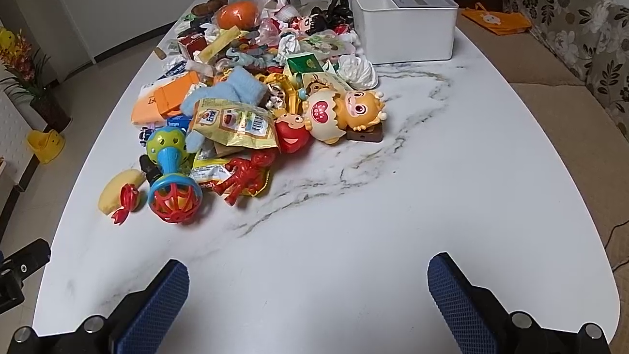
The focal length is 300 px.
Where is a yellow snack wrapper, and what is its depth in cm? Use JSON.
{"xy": [235, 125], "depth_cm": 30.9}
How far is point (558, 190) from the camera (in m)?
0.273
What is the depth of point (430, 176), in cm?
32.5
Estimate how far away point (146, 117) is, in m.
0.449
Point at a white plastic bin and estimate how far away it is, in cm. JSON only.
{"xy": [407, 28], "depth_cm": 41.8}
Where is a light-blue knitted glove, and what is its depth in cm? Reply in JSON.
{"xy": [228, 94], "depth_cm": 37.1}
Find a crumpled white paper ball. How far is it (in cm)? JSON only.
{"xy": [358, 70], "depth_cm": 40.9}
